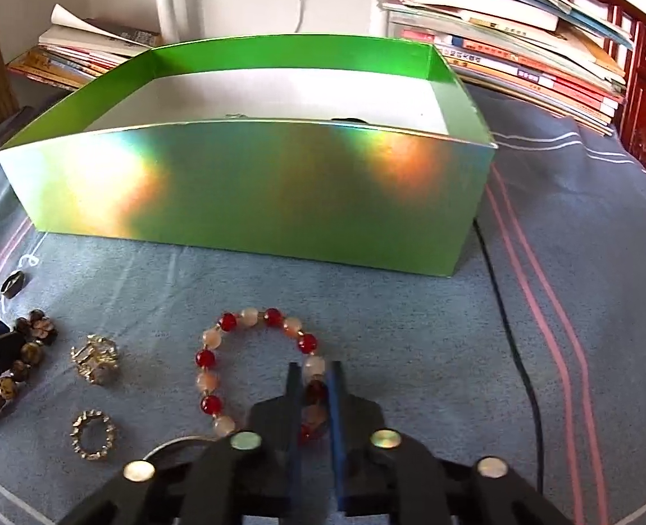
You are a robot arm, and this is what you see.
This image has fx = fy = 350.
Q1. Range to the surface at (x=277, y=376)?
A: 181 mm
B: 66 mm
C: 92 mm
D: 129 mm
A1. D

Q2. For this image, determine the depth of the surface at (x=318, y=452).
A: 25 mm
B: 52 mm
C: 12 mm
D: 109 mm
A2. D

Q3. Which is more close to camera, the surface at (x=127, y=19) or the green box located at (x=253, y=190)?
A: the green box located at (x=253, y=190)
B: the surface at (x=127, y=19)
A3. A

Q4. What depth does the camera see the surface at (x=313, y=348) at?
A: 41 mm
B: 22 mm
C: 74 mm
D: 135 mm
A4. D

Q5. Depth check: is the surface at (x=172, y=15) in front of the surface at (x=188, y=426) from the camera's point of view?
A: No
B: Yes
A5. A

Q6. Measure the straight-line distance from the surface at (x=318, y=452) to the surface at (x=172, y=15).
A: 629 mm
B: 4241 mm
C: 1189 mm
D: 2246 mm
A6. A

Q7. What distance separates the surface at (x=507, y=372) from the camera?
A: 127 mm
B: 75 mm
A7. A

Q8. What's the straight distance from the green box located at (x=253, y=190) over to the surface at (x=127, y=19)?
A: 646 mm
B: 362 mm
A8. A

